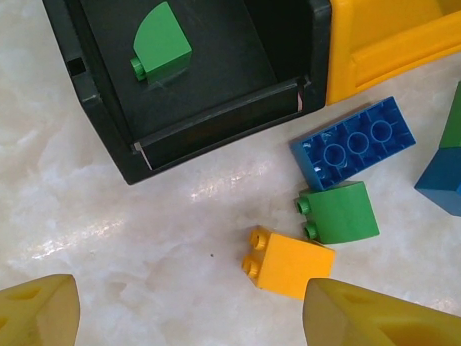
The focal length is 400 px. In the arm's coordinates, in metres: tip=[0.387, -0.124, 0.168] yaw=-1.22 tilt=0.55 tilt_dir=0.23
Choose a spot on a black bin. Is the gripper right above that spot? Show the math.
Black bin: pixel (225, 1)
Going straight down, the gripper lands at: (172, 231)
Gap right in the picture ~ 0.032 m
Gap up in the picture ~ 0.148 m
Picture right, in the arm's axes = (cos(yaw), sin(yaw)) = (cos(-1.22), sin(-1.22)) = (0.344, -0.939)
Picture up, in the arm's axes = (-sin(yaw), cos(yaw)) = (0.939, 0.344)
Move = gap right * picture right + gap up * picture up = 0.032 * (0.344, -0.939) + 0.148 * (0.939, 0.344) = (0.150, 0.021) m
Target = tip + move = (0.387, -0.124) + (0.150, 0.021) = (0.537, -0.103) m
Distance to move = sqrt(0.150**2 + 0.021**2) = 0.151 m
Lined up (within 0.02 m)? 0.151 >= 0.02, so no
